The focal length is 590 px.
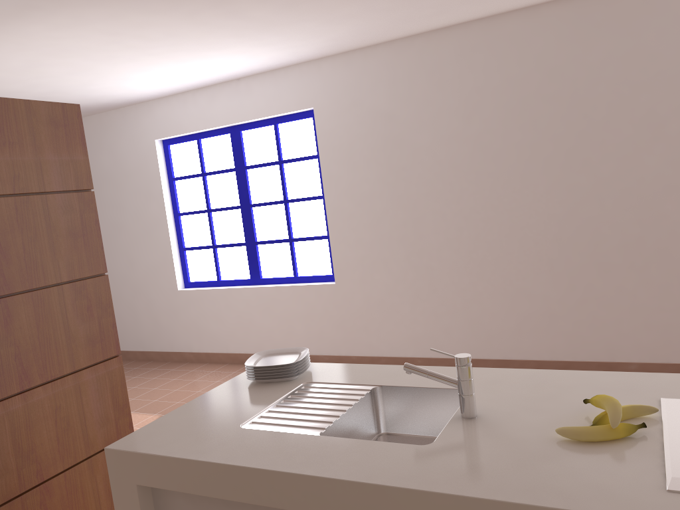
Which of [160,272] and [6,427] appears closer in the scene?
[6,427]

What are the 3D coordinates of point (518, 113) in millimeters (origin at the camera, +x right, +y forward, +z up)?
(1210, 3996, 962)

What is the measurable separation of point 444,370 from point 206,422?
2.64 ft

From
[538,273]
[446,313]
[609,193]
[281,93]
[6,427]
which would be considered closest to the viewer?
[6,427]

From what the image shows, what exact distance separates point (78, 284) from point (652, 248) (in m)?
3.36

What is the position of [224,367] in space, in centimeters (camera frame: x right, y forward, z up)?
(-105, 536, -103)

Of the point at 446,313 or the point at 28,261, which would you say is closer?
the point at 28,261

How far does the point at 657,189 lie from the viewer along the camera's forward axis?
3690 mm

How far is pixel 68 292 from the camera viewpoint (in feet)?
8.61

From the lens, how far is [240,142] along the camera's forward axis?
5178mm

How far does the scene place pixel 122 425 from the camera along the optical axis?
2.84 metres

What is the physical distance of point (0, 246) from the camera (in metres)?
2.36

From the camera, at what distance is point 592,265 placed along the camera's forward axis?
12.9 feet

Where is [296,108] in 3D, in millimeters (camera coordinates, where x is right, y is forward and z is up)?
(-352, 4764, 1185)

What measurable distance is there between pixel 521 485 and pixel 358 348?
363 centimetres

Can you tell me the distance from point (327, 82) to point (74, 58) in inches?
71.3

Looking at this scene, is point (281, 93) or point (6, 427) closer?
point (6, 427)

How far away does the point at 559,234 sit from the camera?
3995 millimetres

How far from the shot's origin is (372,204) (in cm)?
459

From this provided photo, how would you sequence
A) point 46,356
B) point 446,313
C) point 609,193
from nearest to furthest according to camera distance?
point 46,356 → point 609,193 → point 446,313

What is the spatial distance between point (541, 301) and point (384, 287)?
3.90 ft

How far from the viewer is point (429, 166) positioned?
4.34 m

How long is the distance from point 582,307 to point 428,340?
1148 mm
